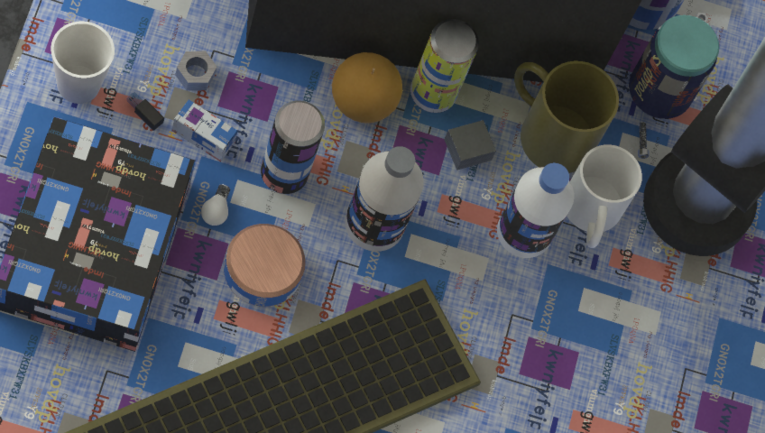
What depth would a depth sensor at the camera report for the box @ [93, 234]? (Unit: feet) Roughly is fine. 9 feet.
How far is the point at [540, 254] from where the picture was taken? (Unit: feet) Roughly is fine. 9 feet.
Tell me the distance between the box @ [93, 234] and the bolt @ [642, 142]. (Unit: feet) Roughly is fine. 2 feet.
